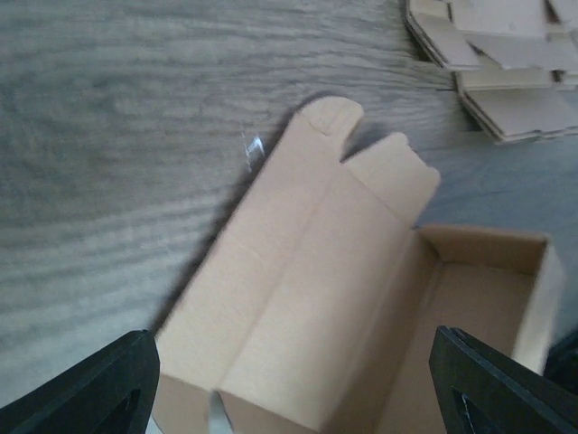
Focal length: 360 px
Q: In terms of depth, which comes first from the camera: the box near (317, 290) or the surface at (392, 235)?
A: the box near (317, 290)
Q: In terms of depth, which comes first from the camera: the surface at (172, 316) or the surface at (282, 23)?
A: the surface at (172, 316)
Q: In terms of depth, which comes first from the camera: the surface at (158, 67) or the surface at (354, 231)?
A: the surface at (158, 67)
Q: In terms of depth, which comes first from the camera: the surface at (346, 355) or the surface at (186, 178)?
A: the surface at (186, 178)
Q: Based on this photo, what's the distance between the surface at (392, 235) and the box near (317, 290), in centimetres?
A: 8.3 cm
